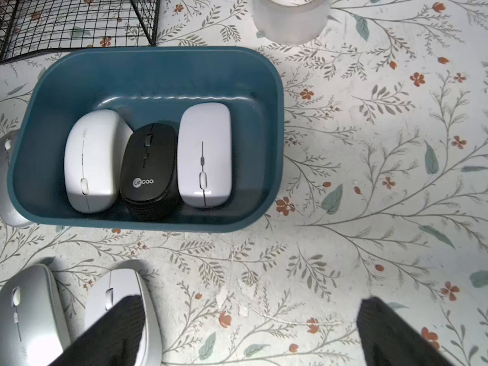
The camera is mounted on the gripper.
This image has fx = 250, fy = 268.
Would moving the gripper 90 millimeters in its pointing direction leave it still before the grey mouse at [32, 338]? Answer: no
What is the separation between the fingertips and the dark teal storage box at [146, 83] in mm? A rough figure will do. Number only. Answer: 268
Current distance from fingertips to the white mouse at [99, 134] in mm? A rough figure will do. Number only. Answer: 247
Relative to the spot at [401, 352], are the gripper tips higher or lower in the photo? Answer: higher
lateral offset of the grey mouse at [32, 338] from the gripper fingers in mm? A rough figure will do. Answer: 197 left
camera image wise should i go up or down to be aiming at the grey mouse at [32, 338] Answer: down
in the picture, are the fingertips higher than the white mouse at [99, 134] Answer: no
